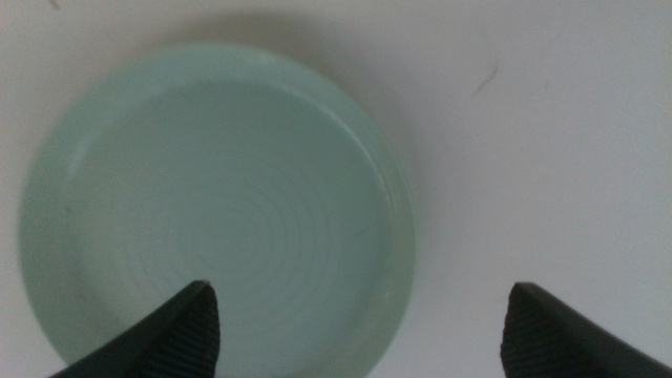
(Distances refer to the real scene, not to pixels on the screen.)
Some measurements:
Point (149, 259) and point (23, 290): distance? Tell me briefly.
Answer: About 7.4 cm apart.
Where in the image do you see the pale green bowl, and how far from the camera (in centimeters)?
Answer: (215, 210), 23.3 cm
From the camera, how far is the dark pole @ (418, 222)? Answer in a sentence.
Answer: I can't see the dark pole here.
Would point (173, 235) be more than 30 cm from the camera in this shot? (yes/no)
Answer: no
